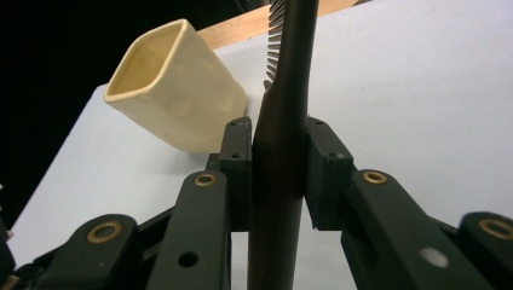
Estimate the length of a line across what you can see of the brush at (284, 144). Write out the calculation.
True span ≈ 1.9 cm
Edge pixels: (253, 142), (307, 146)
Span in the image = √((307 - 253)² + (146 - 142)²) = 54 px
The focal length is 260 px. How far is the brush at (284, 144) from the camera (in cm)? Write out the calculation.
Depth = focal length × true span / span in the image = 260 × 1.9 / 54 = 9.1 cm
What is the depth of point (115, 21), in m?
1.217
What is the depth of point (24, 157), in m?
0.924
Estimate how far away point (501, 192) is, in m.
0.154
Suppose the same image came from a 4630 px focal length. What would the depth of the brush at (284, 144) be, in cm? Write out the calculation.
Depth = focal length × true span / span in the image = 4630 × 1.9 / 54 = 162.9 cm
